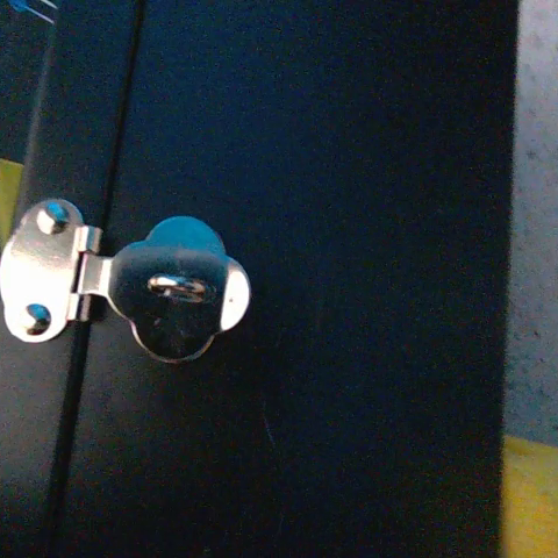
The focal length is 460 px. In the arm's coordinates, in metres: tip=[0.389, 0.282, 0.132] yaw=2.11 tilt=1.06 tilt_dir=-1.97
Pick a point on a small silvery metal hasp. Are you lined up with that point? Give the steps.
Small silvery metal hasp: pixel (128, 285)
Spot straight below the gripper: (223, 452)
Offset right in the picture ≈ 0.016 m (measured parallel to the ground, though from here the point appears left of the landing spot)
Offset up in the picture ≈ 0.024 m
Picture right, in the arm's axes = (cos(yaw), sin(yaw)) = (cos(2.11), sin(2.11)) = (-0.513, 0.858)
Picture up, in the arm's axes = (-sin(yaw), cos(yaw)) = (-0.858, -0.513)
Move = offset right × picture right + offset up × picture up = 0.016 × (-0.513, 0.858) + 0.024 × (-0.858, -0.513) = (-0.029, 0.001) m
Target = tip + move = (0.389, 0.282) + (-0.029, 0.001) = (0.360, 0.283) m
Distance to move = √((-0.029)² + 0.001²) = 0.029 m
Lined up (within 0.02 m)? 0.029 ≥ 0.02, so no
